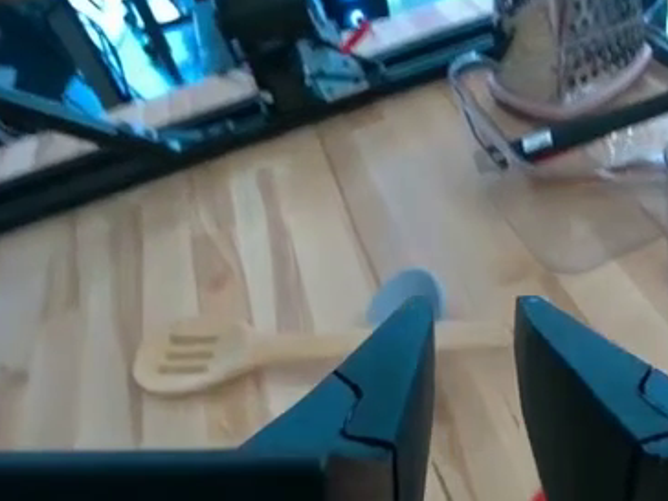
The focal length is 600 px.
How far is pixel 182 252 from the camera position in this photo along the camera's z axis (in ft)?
1.83

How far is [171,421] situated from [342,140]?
31.3 centimetres

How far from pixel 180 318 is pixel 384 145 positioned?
0.25m

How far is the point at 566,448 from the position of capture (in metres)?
0.08

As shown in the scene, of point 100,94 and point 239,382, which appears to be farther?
point 100,94

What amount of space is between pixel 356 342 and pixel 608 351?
32.6 cm

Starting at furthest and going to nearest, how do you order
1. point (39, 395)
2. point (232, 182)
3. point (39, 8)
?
point (39, 8), point (232, 182), point (39, 395)

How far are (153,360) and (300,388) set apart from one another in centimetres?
12.2

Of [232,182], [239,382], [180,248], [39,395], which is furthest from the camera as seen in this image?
[232,182]

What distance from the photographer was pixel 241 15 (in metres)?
0.55

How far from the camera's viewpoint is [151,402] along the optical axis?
448 millimetres

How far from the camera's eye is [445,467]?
1.143 feet

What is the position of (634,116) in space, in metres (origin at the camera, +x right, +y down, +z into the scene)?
(0.226, -0.101, 0.417)

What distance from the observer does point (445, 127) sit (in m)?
0.58

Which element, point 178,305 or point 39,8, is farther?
point 39,8

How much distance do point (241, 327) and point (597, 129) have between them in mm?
310

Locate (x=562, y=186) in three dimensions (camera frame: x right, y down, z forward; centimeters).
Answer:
(19.2, -5.4, 47.8)

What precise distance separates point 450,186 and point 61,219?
0.40 m

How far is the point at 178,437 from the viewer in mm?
421

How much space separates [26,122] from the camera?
22.91 inches

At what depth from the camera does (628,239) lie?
420 mm

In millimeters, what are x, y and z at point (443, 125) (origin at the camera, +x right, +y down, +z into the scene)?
(110, -125, 583)

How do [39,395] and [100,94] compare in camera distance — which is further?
[100,94]
